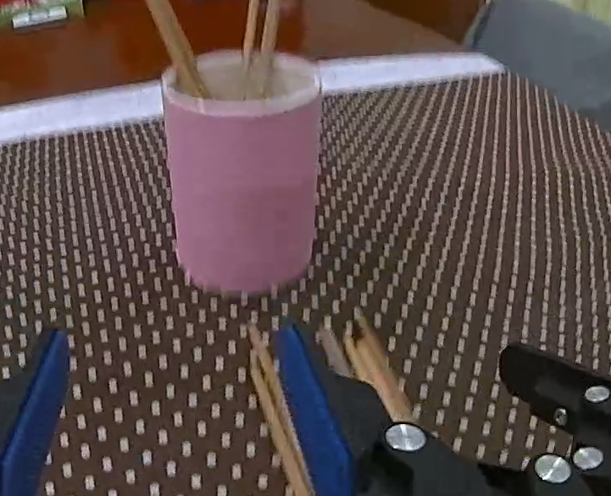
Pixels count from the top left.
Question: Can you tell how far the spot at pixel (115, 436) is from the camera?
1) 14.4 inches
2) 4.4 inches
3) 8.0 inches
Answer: 3) 8.0 inches

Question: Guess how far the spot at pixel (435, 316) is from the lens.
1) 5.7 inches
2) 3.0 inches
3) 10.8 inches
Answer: 3) 10.8 inches

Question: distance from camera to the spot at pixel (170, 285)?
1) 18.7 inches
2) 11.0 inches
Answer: 2) 11.0 inches

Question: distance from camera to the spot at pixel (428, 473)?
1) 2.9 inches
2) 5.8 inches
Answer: 1) 2.9 inches

